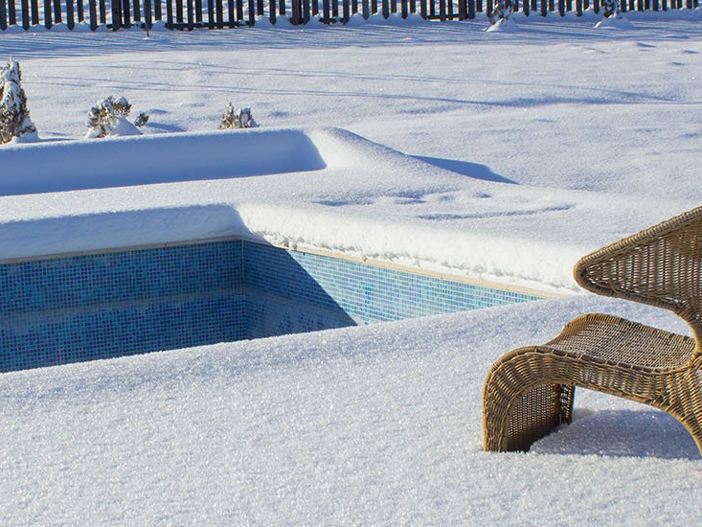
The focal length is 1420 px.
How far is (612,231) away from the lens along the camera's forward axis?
186 inches

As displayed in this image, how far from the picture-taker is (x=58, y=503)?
8.14ft

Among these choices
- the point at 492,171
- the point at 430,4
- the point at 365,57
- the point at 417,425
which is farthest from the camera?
the point at 430,4

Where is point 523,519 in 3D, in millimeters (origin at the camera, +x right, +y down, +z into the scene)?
(286, 429, 2423)

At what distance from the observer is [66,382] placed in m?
3.15

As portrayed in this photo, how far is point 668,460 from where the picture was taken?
2.73 m

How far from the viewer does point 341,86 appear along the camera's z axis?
32.4 feet

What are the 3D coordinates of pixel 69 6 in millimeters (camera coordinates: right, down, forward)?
(-2710, -2481, 13547)

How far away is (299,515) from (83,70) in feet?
28.6

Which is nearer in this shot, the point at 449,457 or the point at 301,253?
the point at 449,457

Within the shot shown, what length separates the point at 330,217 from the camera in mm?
5090

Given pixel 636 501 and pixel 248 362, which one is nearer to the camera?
pixel 636 501

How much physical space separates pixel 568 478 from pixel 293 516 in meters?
0.53

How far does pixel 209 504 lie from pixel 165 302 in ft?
9.56

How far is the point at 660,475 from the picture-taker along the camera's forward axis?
8.70 ft

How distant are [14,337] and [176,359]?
6.41 ft

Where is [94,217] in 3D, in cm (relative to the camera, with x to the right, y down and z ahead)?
(-93, -17, 510)

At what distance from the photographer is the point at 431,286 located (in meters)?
4.75

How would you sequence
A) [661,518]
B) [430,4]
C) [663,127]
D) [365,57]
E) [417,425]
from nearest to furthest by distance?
[661,518] < [417,425] < [663,127] < [365,57] < [430,4]

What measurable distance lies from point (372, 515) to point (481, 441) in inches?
17.7

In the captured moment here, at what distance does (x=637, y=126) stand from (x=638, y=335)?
5.28 meters

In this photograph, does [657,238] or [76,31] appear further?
[76,31]

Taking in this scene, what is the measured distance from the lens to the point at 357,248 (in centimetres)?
495
